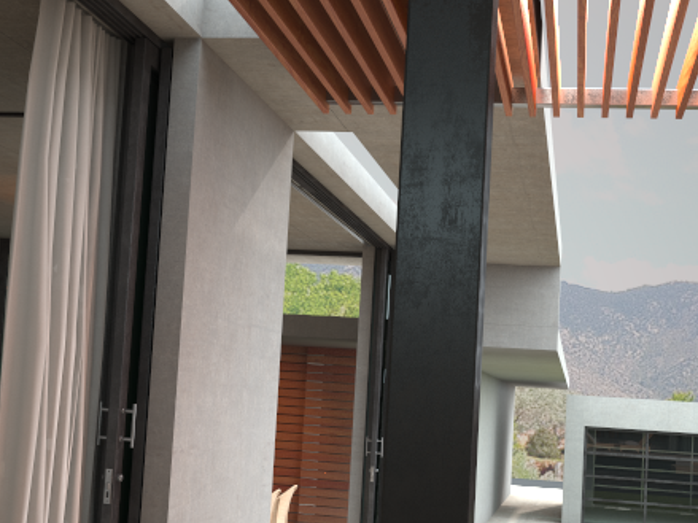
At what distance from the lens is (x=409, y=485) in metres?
2.01

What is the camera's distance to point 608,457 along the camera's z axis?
30.9 meters

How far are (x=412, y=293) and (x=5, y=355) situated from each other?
12.4ft

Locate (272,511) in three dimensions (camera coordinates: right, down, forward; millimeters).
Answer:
(-672, 2181, 12290)

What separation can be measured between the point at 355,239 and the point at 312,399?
5278 millimetres

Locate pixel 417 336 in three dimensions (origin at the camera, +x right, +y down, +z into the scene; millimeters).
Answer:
(97, 107, 2034)

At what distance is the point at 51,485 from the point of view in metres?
5.78

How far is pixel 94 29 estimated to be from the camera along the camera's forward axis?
6.12 meters

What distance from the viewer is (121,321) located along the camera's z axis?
6.10 metres

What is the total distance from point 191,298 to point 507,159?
3352 mm

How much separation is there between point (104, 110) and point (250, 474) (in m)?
2.43

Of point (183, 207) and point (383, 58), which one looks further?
point (183, 207)

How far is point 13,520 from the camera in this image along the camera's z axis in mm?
5465

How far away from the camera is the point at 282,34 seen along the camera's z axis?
5.83m

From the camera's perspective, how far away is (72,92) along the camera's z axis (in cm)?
586

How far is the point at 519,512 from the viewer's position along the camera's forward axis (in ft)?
109

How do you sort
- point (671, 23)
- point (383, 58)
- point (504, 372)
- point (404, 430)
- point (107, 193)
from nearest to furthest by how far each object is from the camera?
point (404, 430)
point (671, 23)
point (383, 58)
point (107, 193)
point (504, 372)

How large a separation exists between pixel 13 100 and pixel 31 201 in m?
2.59

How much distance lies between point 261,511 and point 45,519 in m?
2.51

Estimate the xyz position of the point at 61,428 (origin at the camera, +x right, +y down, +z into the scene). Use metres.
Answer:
(-1.20, 0.70, 5.80)

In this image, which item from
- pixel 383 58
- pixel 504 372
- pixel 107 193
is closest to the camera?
pixel 383 58

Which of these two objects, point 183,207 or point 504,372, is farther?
point 504,372

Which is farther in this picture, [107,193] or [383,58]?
[107,193]
